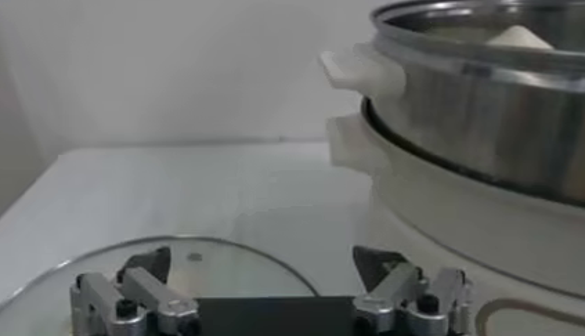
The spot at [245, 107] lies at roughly 26.2 inches from the camera.
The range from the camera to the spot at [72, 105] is 25.4 inches.
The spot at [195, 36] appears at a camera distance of 24.2 inches.
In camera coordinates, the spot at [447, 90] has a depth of 10.3 inches.
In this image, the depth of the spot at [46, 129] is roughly 25.8 inches.
